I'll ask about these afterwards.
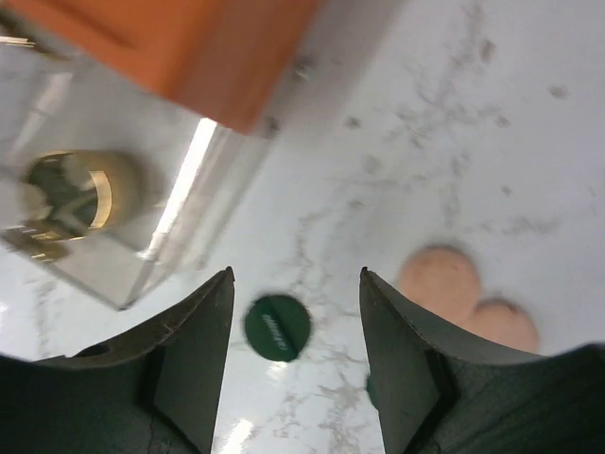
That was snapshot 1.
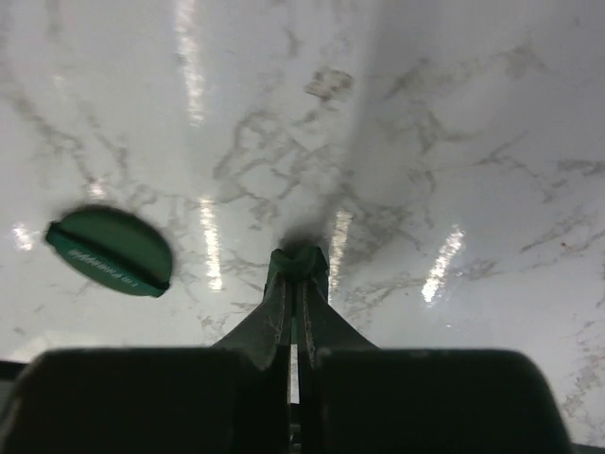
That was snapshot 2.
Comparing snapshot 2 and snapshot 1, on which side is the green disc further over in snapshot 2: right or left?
left
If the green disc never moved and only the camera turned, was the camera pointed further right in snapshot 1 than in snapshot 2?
no
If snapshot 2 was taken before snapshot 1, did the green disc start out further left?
yes
